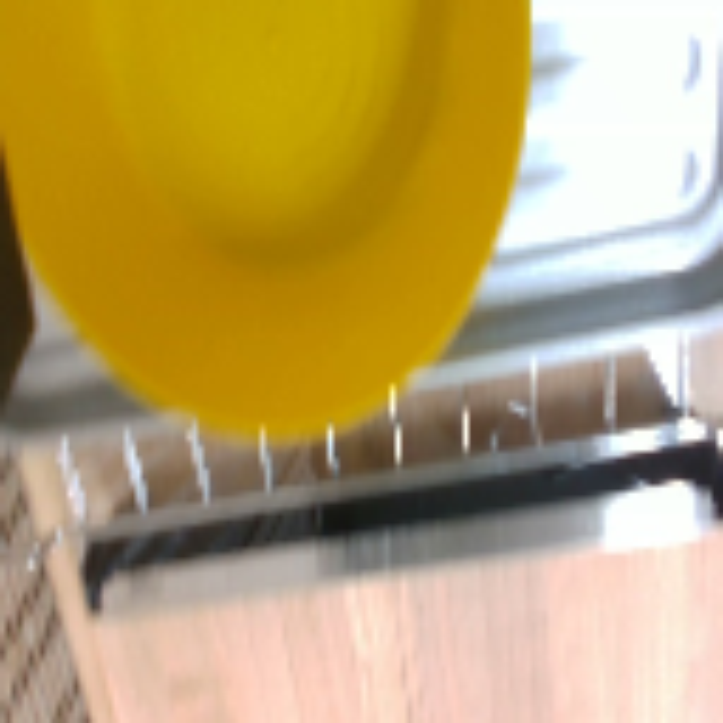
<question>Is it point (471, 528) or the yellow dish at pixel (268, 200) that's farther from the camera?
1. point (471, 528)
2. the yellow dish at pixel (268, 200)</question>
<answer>1</answer>
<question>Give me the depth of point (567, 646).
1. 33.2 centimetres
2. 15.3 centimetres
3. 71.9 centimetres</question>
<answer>1</answer>
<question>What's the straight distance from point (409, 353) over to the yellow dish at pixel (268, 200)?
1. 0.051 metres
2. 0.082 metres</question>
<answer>1</answer>
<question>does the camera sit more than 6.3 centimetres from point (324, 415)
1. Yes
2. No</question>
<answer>1</answer>
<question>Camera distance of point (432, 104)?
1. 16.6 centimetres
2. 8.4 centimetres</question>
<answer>1</answer>
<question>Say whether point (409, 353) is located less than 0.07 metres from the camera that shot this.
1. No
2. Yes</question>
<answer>1</answer>
